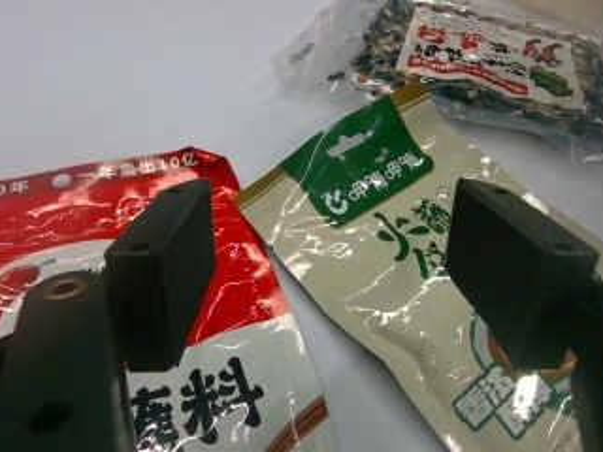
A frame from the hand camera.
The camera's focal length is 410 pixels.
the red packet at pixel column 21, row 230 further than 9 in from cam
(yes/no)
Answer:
no
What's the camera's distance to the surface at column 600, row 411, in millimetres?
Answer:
64 mm
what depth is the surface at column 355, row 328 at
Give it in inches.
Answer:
6.5 in
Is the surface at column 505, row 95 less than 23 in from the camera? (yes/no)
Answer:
yes
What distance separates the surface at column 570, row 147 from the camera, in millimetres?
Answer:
231 mm
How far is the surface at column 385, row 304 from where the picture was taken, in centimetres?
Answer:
17.1 cm
